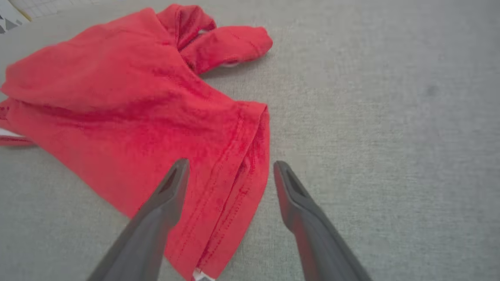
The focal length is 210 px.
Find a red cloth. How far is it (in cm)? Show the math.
Location: (110, 102)
Edge pixels: (97, 193), (216, 28)
Size in pixels = √((216 - 97)² + (193 - 28)²) = 203 px
Real size ≈ 17.6 cm
Depth = focal length × real size / size in pixels = 210 × 17.6 / 203 = 18.2 cm
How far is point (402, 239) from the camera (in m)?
0.125
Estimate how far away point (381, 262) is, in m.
0.123
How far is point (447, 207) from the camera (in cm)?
12.5
